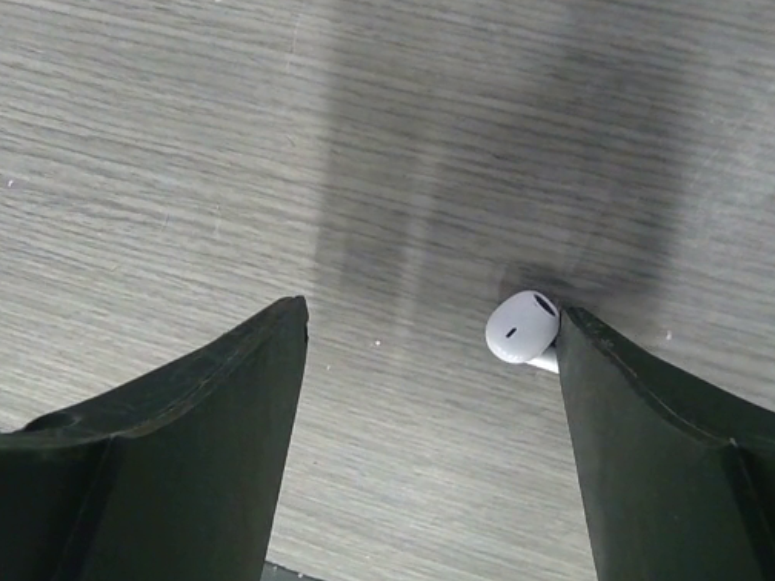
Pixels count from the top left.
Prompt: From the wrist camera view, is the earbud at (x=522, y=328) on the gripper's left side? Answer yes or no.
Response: No.

